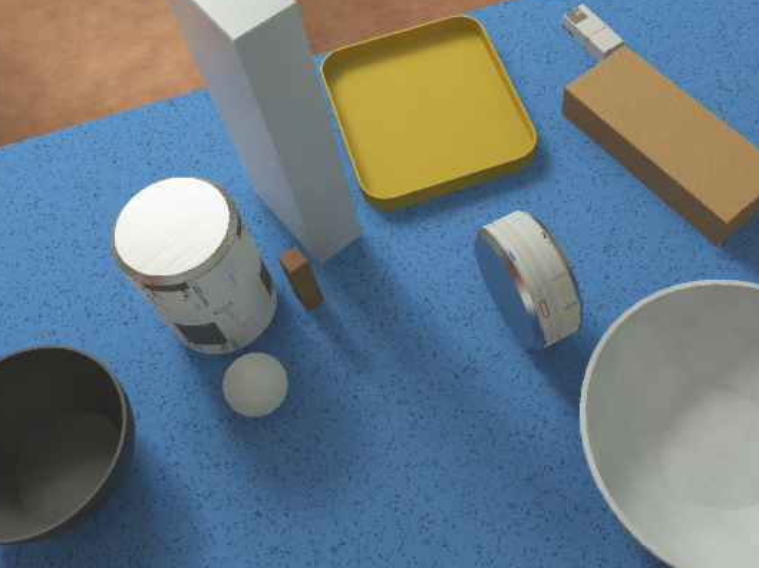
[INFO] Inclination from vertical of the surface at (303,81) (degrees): 0 deg
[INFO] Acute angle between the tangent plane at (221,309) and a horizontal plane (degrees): 90 deg
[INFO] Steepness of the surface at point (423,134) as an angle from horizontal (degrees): 0 deg
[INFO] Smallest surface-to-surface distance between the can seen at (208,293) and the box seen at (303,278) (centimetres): 1.2 centimeters
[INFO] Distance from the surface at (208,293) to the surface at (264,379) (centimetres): 6.5 centimeters
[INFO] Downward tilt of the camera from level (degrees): 62 deg
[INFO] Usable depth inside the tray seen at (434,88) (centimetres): 1.4 centimeters
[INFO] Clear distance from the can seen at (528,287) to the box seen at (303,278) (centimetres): 10.6 centimeters
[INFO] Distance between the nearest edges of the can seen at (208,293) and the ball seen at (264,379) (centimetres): 1.6 centimeters
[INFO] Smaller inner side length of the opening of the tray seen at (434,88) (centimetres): 13.3 centimeters
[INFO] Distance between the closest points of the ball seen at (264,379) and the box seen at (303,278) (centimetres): 4.4 centimeters
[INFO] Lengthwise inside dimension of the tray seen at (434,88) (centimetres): 14.9 centimeters
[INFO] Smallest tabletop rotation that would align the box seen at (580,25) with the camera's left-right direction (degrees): 58 deg
